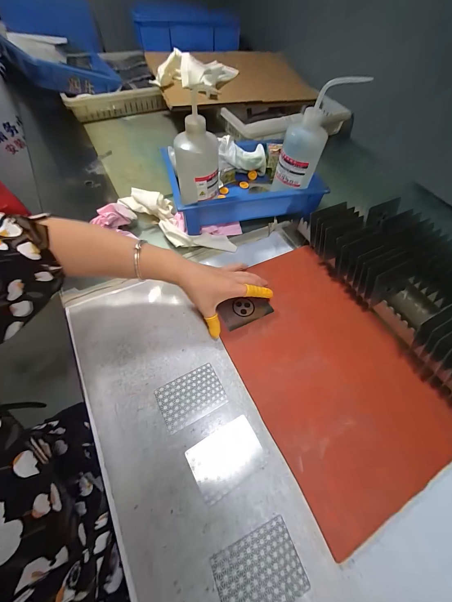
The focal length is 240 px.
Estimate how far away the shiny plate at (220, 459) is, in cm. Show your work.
Opposite edges: (195, 481), (257, 438)
Physical size ≈ 9.4 cm
Size in the image = √((257 - 195)² + (481 - 438)²) = 75 px
Distance from the camera = focal length · physical size / size in the image = 240 · 9.4 / 75 = 30.1 cm
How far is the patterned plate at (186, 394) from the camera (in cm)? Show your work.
Opposite edges: (161, 413), (220, 382)
Physical size ≈ 9.4 cm
Size in the image = √((220 - 161)² + (413 - 382)²) = 67 px
Distance from the camera = focal length · physical size / size in the image = 240 · 9.4 / 67 = 33.7 cm
